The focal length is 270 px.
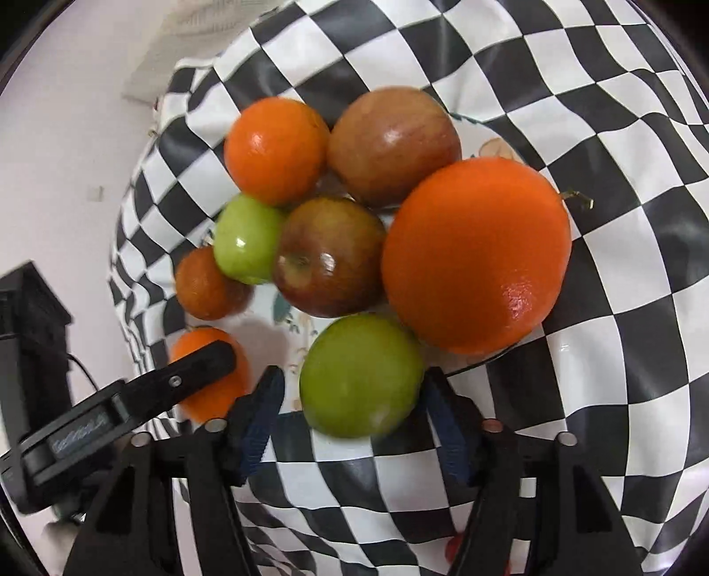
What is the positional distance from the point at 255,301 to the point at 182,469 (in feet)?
0.49

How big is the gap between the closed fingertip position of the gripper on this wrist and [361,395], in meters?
0.04

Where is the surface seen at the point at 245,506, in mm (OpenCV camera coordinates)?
(-96, 186, 180)

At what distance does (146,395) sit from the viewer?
0.08 meters

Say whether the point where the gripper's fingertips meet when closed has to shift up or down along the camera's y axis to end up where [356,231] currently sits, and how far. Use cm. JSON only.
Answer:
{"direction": "up", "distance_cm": 6.5}

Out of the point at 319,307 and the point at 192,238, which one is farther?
the point at 192,238

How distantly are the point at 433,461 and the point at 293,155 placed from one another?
0.17m

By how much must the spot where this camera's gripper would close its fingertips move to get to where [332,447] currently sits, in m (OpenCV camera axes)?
(-0.014, 0.054, 0.022)

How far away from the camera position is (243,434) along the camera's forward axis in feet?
0.23

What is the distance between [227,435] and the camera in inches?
2.75

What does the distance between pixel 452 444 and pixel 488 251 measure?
62mm

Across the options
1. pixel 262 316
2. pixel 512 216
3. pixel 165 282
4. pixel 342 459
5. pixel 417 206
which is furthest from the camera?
pixel 165 282

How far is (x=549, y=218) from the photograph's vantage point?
0.07m

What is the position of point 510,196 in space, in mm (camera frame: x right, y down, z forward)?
(48, -32, 69)

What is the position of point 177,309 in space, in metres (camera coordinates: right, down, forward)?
(-0.170, 0.009, 0.225)

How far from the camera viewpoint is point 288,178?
0.12m

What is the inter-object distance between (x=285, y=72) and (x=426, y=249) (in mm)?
144

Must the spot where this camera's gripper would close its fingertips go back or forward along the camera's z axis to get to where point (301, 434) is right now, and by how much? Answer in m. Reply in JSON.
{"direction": "forward", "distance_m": 0.033}

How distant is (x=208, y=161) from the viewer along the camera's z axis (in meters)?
0.16

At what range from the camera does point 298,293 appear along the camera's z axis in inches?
4.85

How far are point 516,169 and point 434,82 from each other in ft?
0.34

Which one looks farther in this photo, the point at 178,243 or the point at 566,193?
the point at 178,243

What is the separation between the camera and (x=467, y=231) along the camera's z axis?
0.08 metres

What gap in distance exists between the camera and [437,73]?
0.12 meters

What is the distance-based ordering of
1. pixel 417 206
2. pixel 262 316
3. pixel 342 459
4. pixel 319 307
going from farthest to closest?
pixel 262 316, pixel 342 459, pixel 319 307, pixel 417 206

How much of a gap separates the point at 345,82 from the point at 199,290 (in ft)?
0.53

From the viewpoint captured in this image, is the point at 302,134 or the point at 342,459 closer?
the point at 302,134
